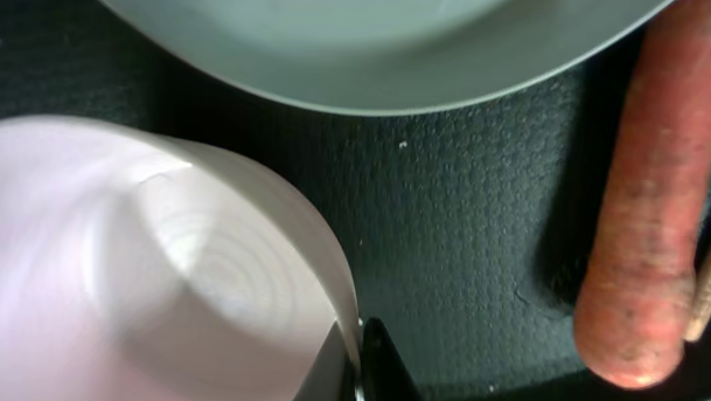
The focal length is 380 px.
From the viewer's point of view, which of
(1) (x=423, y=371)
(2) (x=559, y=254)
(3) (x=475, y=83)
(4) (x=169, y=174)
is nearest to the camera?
(3) (x=475, y=83)

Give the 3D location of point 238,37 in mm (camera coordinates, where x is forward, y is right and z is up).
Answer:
(104, -32, 44)

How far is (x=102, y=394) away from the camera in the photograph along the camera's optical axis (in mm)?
123

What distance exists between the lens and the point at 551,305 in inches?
5.98

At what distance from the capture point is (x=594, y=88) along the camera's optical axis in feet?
0.369

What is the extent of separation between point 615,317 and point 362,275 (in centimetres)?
8.7

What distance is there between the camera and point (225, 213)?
0.121 meters

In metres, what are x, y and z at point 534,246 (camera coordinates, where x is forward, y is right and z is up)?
(0.139, 0.067, -0.017)

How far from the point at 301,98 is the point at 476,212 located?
0.074 m

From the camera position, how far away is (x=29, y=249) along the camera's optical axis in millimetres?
114

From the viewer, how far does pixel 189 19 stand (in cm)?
9.9

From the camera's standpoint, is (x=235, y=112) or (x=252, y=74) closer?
(x=252, y=74)

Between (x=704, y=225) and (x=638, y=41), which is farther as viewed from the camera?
(x=704, y=225)

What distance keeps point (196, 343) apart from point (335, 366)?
86mm

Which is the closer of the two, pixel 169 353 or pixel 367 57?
pixel 367 57

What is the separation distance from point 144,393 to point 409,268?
102 mm

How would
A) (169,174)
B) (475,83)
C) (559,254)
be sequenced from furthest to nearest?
1. (559,254)
2. (169,174)
3. (475,83)

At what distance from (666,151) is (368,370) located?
9.8 centimetres

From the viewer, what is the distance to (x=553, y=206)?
132 millimetres

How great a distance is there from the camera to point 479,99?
96 millimetres

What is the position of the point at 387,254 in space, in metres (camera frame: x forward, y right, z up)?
(0.146, 0.012, -0.021)

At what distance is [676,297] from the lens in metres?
0.111
